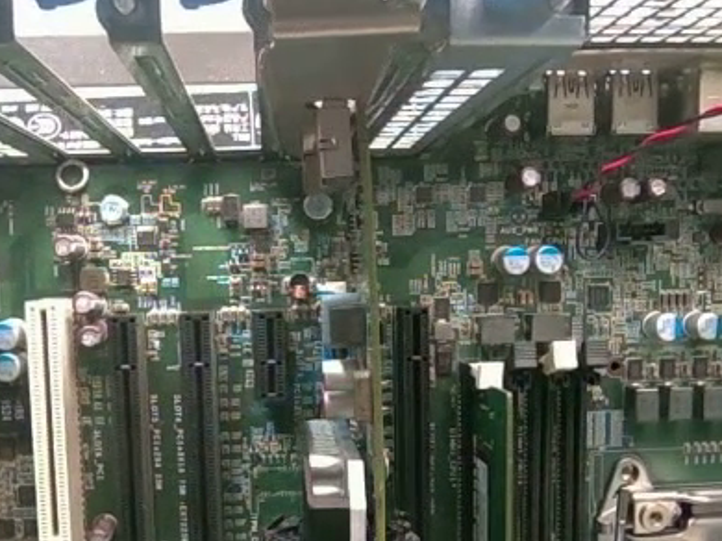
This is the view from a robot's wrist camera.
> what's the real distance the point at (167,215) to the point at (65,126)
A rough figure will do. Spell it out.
thirty-six millimetres
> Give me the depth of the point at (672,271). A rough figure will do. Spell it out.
two hundred twenty-five millimetres
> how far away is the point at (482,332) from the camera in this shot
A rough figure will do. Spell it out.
two hundred fifteen millimetres
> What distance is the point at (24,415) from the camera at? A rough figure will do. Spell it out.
two hundred one millimetres
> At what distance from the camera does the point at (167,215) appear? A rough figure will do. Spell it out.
two hundred eight millimetres
